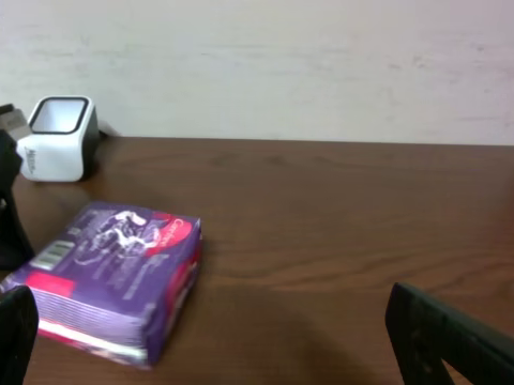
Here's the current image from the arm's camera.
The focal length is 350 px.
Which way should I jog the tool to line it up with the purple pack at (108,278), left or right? left
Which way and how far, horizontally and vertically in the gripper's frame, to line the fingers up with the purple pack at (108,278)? left: 0.069 m and down: 0.084 m
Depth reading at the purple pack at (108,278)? 0.240 m
